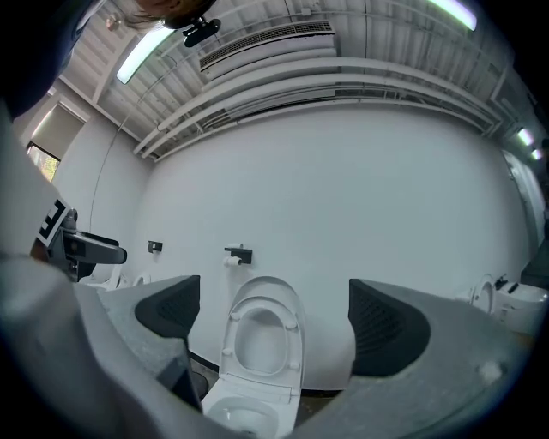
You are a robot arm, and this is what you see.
Quick one: depth of the point at (x=316, y=206)? Use cm. Tell me briefly.
Answer:
About 82.7 centimeters.
If I'm looking through this camera, how far away is the point at (x=328, y=298)? Use cm. Tell me briefly.
Answer:
Roughly 64.3 centimeters.
Which sits in front relative to the camera, the point at (x=292, y=214) or the point at (x=281, y=131)? Answer in a sentence.
Answer:
The closer one is the point at (x=292, y=214).
